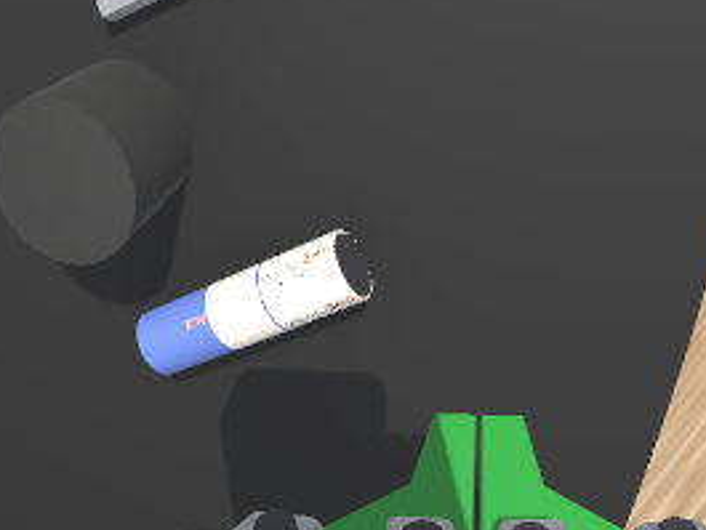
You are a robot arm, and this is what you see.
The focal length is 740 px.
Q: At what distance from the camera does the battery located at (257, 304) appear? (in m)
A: 0.139 m
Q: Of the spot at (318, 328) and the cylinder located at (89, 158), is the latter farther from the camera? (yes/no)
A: no
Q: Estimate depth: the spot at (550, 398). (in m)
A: 0.155 m
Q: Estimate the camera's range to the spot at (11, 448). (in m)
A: 0.200 m
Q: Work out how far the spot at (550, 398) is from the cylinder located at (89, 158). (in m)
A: 0.105 m
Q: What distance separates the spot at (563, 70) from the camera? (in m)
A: 0.121 m
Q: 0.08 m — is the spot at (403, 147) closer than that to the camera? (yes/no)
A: no
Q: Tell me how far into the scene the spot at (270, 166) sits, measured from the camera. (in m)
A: 0.140 m
